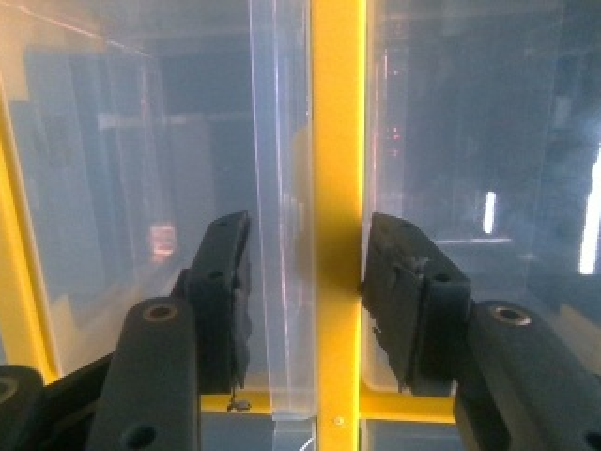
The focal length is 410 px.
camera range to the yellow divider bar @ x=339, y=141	96 millimetres
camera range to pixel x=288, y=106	79 millimetres
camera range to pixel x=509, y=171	186 millimetres
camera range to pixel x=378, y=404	120 millimetres
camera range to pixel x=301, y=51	79 millimetres
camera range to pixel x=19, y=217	108 millimetres
